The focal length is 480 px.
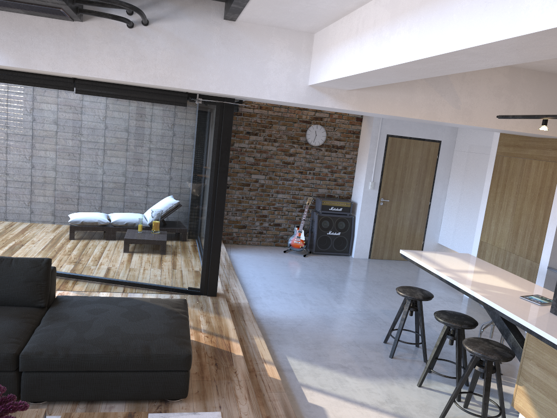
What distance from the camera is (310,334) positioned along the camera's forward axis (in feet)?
16.1

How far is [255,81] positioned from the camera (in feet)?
14.0

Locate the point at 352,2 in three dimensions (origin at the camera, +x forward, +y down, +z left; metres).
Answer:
(3.17, -1.40, -0.49)

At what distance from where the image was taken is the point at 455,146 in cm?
823

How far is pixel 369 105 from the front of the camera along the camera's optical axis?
4.52 m

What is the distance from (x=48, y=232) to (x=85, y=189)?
0.63 m

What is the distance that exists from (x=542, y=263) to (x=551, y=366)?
275cm

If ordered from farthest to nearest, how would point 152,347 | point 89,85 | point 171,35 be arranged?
1. point 89,85
2. point 171,35
3. point 152,347

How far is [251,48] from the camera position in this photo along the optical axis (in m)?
4.20

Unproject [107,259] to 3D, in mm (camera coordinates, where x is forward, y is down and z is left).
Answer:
(5144, 457, 1824)

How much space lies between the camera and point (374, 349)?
4731mm

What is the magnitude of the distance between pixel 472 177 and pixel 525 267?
234cm

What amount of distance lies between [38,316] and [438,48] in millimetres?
3050

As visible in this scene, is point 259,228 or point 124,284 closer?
point 124,284

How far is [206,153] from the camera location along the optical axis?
4871 millimetres

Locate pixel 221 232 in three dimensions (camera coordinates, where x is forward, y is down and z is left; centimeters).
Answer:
(497, 16, 59)

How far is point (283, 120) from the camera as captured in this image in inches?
315

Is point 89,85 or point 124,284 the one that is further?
point 124,284

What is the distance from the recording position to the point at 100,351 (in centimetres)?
296

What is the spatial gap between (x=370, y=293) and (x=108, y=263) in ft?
11.0

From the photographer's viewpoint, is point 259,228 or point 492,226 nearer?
point 492,226

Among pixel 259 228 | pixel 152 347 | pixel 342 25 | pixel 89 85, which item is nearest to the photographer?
pixel 152 347

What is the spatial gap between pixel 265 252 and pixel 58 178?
3721 millimetres
